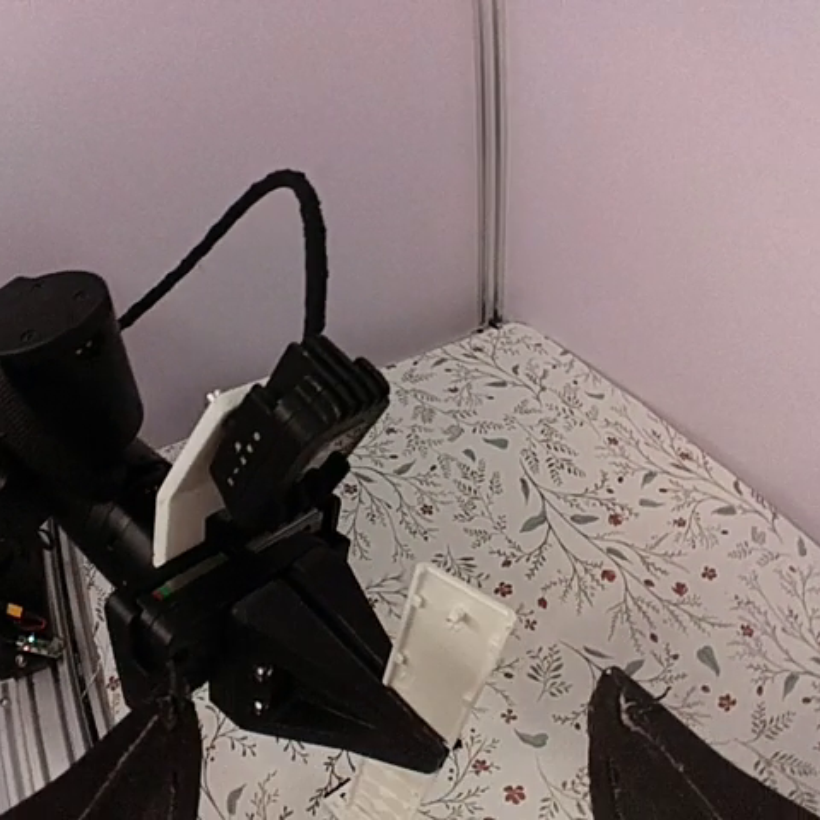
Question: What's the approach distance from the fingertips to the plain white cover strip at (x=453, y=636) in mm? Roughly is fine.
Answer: 44 mm

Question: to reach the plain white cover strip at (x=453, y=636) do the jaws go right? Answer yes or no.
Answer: Yes

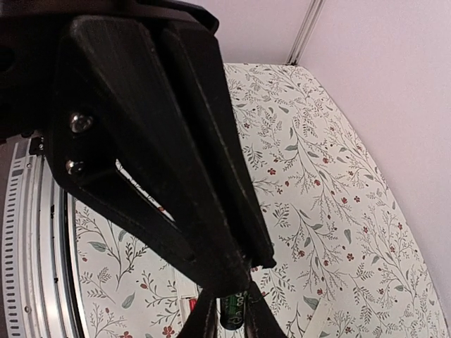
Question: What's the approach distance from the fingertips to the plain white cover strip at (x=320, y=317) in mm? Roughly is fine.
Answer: 128 mm

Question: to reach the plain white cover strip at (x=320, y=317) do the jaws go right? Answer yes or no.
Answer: Yes

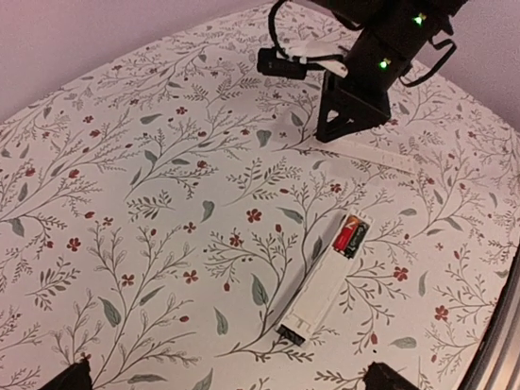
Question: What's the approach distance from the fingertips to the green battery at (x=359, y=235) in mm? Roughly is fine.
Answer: 203 mm

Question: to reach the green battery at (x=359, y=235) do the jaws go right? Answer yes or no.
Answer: Yes

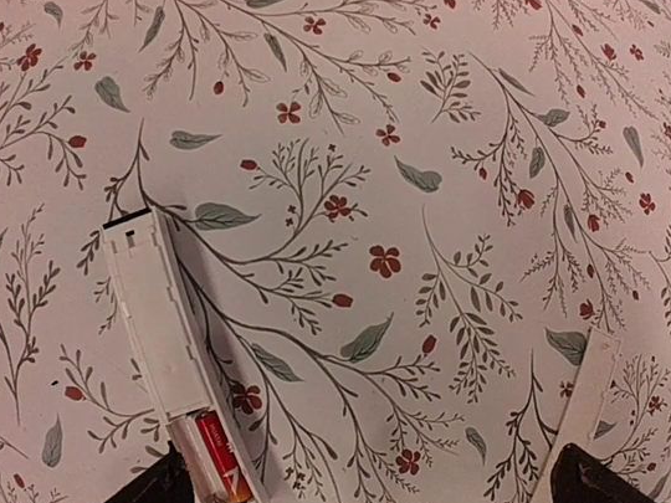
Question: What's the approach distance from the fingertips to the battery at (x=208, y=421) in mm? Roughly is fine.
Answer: 57 mm

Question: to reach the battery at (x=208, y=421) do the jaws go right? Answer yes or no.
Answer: No

